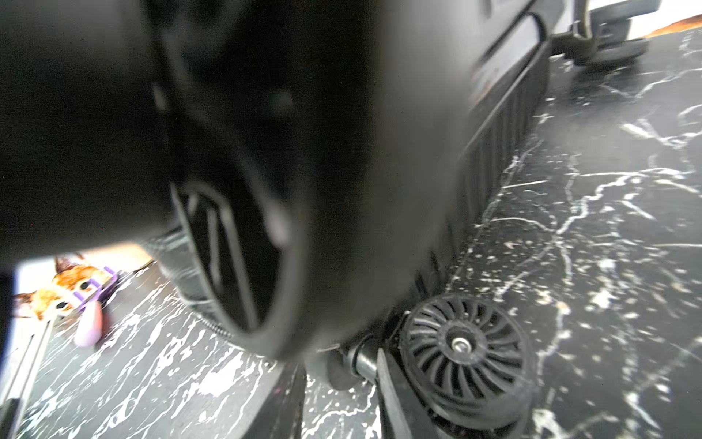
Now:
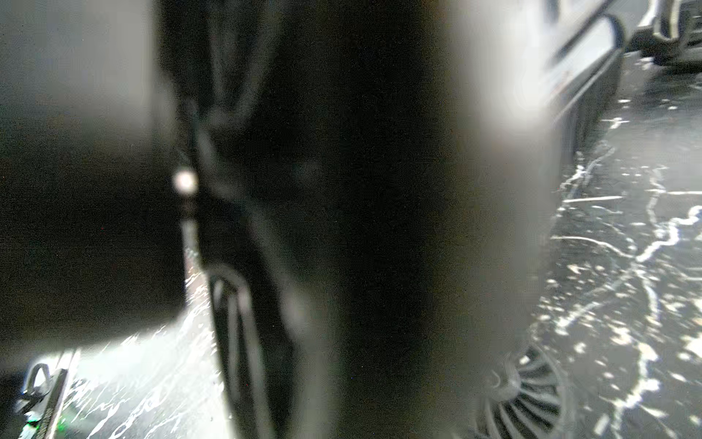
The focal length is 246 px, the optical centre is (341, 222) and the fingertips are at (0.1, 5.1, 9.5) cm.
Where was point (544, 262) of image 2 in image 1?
[486, 242]
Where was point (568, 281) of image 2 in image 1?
[505, 255]
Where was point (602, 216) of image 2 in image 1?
[532, 198]
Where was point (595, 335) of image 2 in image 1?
[524, 299]
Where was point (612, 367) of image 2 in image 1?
[537, 324]
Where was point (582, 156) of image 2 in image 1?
[517, 147]
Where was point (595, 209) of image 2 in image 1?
[527, 193]
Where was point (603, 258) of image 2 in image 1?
[531, 234]
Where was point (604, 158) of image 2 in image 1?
[534, 149]
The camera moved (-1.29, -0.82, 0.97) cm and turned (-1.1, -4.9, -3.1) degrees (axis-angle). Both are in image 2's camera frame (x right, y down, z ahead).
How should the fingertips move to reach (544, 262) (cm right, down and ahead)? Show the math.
In image 1: (486, 242)
Lens distortion: small
Corrected for the turn = (486, 242) rotated by (1.1, 4.9, 3.1) degrees = (514, 247)
Parallax in x = 514 - 544 = -30 px
Pixels from centre = 514 - 341 = 173 px
Depth = (focal length * move right - pixels from centre * move ahead) / parallax = (246 * (-1.29) - 173 * 0.97) / (-30) = (-317.34 - 167.81) / (-30) = -485.15 / (-30) = 16.2 cm
Right of the camera ≈ 13.5 cm
Down from the camera ≈ 2.5 cm
From the fingertips = (right, down, depth) - fingertips = (13.5, 2.5, 16.2) - (0.1, 5.1, 9.5) = (13.4, -2.6, 6.7) cm
Between the fingers? no
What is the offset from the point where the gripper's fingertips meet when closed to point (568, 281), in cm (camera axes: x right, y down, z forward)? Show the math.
In image 1: (505, 255)
Lens distortion: small
Corrected for the turn = (505, 255) rotated by (1.1, 4.9, 3.1) degrees = (535, 262)
Parallax in x = 535 - 568 = -33 px
Pixels from centre = 535 - 341 = 194 px
Depth = (focal length * move right - pixels from centre * move ahead) / parallax = (246 * (-1.29) - 194 * 0.97) / (-33) = (-317.34 - 188.18) / (-33) = -505.52 / (-33) = 15.3 cm
Right of the camera ≈ 14.2 cm
Down from the camera ≈ 3.4 cm
From the fingertips = (right, down, depth) - fingertips = (14.2, 3.4, 15.3) - (0.1, 5.1, 9.5) = (14.1, -1.7, 5.8) cm
Between the fingers? no
